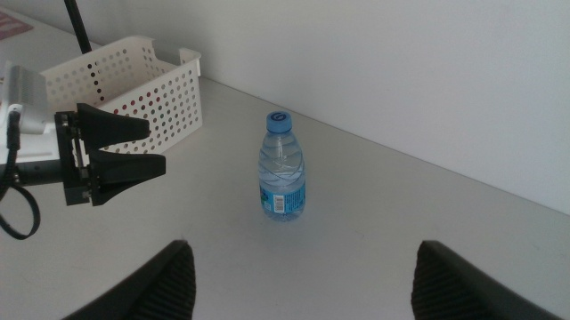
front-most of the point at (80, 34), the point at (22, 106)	the point at (22, 106)
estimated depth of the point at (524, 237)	54 cm
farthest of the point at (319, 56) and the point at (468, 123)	the point at (319, 56)
